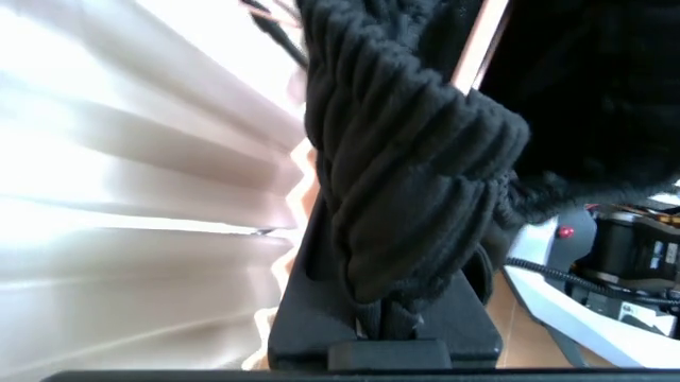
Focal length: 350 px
> which is nearer, the point at 600,298 or the point at 83,344
the point at 83,344
> Tell me how far into the scene the point at 154,58 sits, measured from the camera. (Unit: cm)
69.7 centimeters
> Is the point at 240,144 farther from the camera than the point at 55,357?
yes
